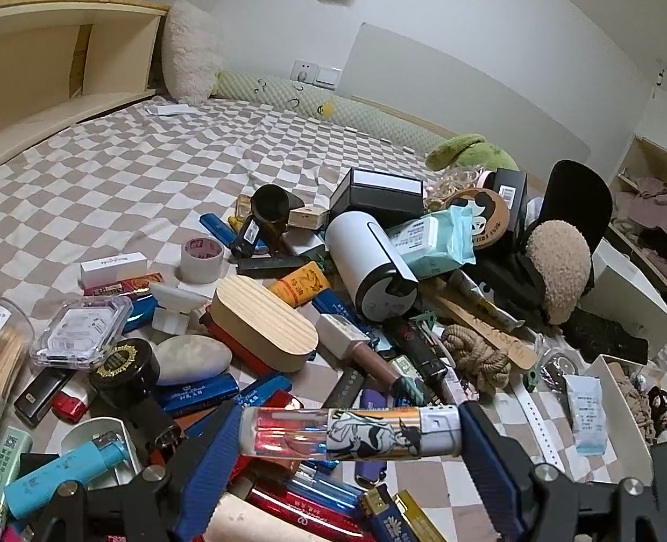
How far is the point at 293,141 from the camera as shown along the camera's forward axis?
0.768m

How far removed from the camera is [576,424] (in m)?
0.254

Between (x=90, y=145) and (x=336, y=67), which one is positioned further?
(x=336, y=67)

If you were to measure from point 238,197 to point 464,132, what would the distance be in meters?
1.079

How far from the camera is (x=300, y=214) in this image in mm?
364

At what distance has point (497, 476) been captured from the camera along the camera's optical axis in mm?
67

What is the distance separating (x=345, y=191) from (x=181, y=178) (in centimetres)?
25.2

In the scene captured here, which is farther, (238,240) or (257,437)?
(238,240)

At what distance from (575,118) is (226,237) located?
60.86 inches

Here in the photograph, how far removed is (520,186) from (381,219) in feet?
0.639

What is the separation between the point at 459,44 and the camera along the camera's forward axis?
0.966 m

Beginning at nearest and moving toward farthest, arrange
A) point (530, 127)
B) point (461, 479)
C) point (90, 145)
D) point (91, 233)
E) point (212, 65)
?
1. point (461, 479)
2. point (91, 233)
3. point (90, 145)
4. point (212, 65)
5. point (530, 127)

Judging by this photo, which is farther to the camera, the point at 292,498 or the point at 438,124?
the point at 438,124

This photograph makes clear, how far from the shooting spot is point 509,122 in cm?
113.4

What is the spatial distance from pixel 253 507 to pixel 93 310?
18.2cm

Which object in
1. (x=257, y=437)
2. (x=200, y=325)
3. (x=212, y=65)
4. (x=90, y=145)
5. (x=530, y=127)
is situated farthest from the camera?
(x=530, y=127)

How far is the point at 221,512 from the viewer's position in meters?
0.133

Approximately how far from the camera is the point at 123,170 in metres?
0.413

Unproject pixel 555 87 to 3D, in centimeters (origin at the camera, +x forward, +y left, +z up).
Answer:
(101.2, -91.0, 82.7)

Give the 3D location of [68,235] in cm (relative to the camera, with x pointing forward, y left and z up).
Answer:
(27.2, 28.6, 5.1)

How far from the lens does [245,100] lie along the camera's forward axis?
96.7 centimetres

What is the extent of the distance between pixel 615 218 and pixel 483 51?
3.412ft

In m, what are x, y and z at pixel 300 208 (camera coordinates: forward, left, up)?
(0.385, 0.038, 0.074)
